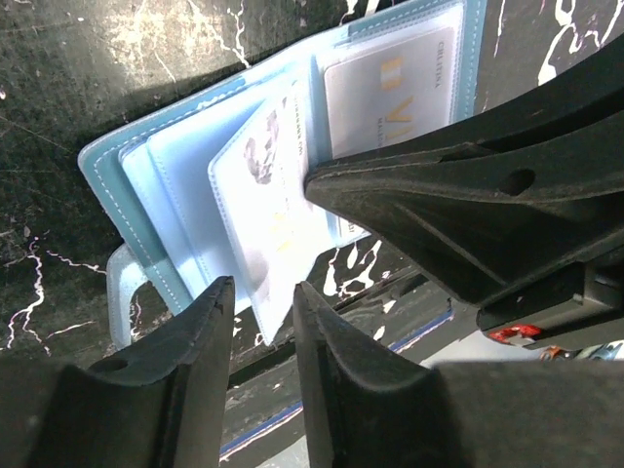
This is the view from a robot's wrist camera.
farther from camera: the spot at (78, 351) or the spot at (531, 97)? The spot at (78, 351).
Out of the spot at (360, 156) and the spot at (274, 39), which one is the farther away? The spot at (360, 156).
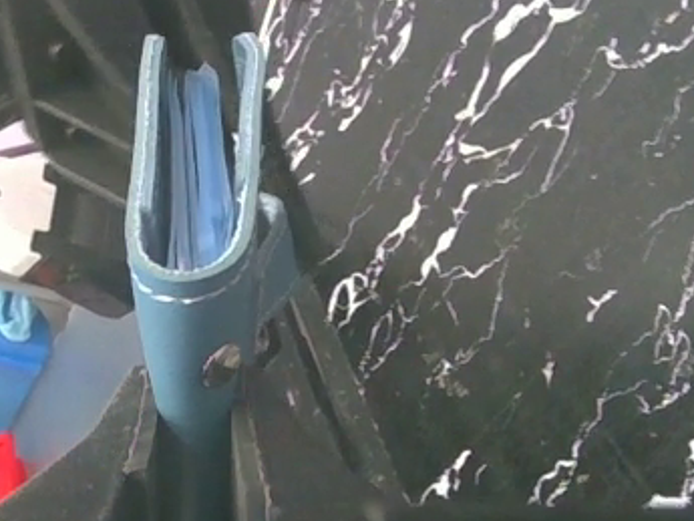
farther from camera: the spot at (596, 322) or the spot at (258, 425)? The spot at (596, 322).
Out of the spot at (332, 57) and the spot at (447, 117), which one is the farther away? The spot at (332, 57).
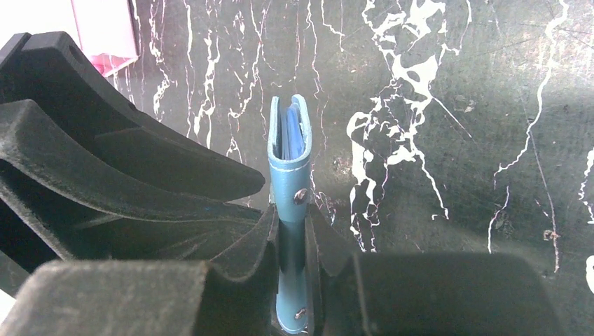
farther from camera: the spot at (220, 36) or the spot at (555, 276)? The spot at (220, 36).
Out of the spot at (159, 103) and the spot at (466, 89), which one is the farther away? The spot at (159, 103).
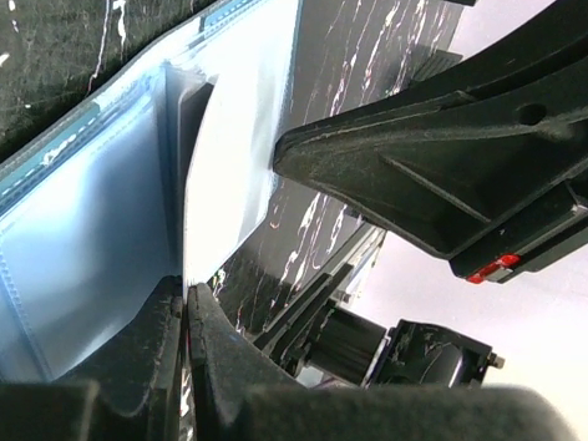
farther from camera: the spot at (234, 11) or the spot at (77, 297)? The spot at (234, 11).
